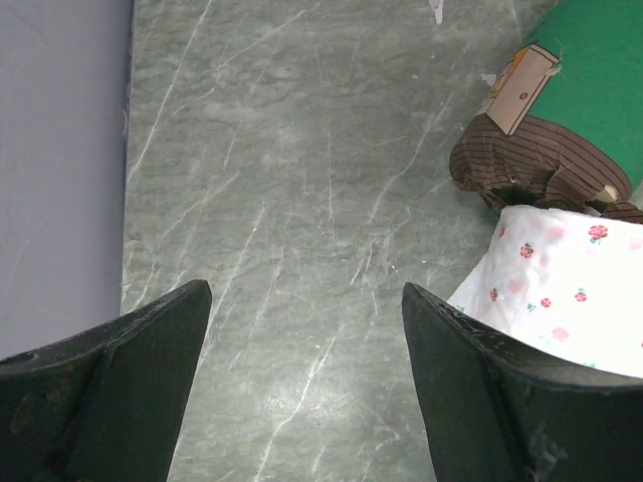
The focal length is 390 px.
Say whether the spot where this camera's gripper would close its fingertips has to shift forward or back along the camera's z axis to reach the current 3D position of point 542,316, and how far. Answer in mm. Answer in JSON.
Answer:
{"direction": "forward", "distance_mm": 92}

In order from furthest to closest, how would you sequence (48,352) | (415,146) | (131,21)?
1. (131,21)
2. (415,146)
3. (48,352)

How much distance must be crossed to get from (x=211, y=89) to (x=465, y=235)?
0.857ft

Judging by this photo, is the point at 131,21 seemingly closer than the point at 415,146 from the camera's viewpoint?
No

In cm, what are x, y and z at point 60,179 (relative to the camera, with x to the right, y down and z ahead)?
(-20.9, -5.2, 31.4)

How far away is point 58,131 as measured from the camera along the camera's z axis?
30.8 centimetres

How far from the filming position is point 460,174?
0.982 ft

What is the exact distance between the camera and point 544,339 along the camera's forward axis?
9.41 inches

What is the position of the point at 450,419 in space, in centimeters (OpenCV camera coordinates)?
(3.0, 4.1, 9.1)

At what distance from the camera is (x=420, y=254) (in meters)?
0.341

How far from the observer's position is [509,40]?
1.095 feet

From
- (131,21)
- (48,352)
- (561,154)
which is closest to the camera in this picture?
(48,352)

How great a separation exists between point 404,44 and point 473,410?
0.338 m

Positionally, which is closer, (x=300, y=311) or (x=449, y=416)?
(x=449, y=416)

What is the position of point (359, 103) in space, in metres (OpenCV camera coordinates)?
(0.034, -0.123, 0.345)

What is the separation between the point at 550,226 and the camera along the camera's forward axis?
245 millimetres

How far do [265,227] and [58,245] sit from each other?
0.552 feet

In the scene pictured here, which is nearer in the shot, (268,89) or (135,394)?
(135,394)

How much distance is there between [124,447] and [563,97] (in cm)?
27.8

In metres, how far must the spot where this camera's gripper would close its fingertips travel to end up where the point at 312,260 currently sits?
0.200

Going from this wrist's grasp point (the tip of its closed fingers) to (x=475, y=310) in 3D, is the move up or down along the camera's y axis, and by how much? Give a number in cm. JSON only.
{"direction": "down", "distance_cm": 3.2}

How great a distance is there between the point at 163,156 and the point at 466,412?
1.147ft

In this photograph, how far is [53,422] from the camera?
64mm

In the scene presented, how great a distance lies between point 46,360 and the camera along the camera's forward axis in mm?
76

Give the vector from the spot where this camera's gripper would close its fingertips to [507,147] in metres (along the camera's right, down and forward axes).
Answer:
(0.119, -0.080, 0.101)

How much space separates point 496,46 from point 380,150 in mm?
133

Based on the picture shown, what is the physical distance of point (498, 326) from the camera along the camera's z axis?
0.865 ft
